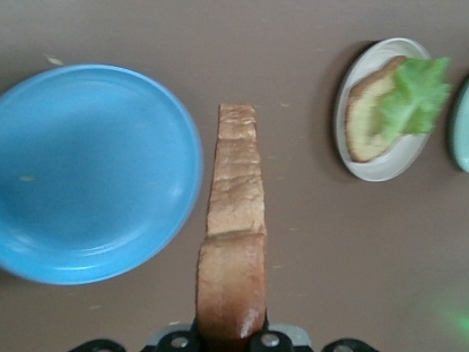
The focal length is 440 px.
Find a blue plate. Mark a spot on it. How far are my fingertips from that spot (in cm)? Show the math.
Where the fingertips would meet: pixel (235, 306), depth ≈ 16.4 cm
Blue plate: pixel (79, 180), depth ≈ 39.2 cm
Forward = object depth - fingertip depth = 39.2 - 16.4 = 22.8 cm
Right of the fingertips ≈ -15.4 cm
Down from the fingertips ≈ -2.7 cm
Total distance = sqrt(forward^2 + right^2 + down^2) = sqrt(22.8^2 + (-15.4)^2 + (-2.7)^2) = 27.6 cm
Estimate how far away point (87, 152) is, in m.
0.390
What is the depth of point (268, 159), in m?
0.526
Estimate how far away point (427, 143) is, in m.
0.718
